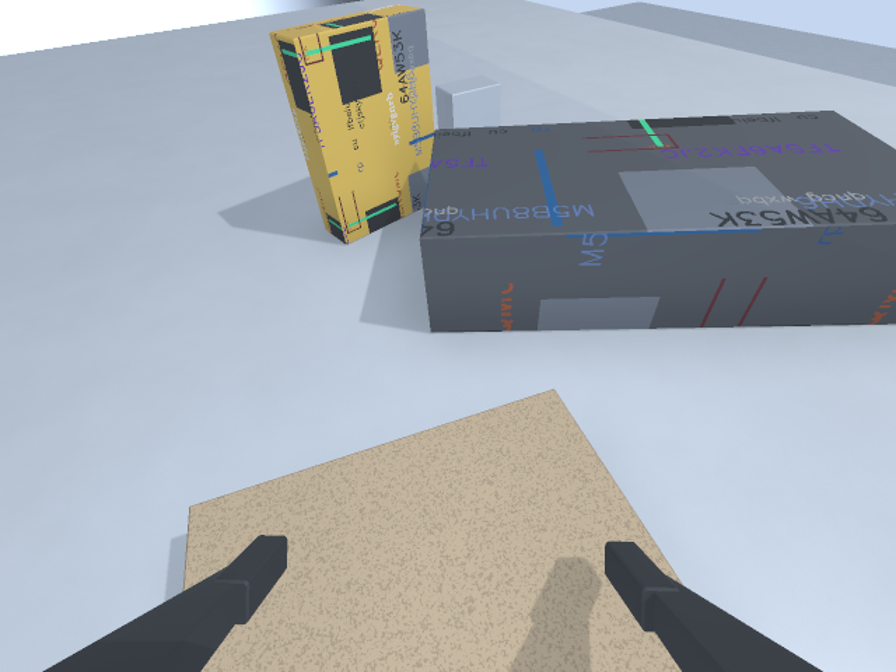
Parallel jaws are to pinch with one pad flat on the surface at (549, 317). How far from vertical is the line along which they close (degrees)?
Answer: 90
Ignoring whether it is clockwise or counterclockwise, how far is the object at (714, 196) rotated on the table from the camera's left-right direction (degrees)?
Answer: 2
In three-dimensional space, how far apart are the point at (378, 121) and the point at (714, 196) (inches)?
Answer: 8.0
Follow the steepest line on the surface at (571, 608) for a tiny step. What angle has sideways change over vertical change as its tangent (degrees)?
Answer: 90
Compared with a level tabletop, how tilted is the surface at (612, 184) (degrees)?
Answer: 0
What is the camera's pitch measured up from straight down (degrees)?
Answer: 45
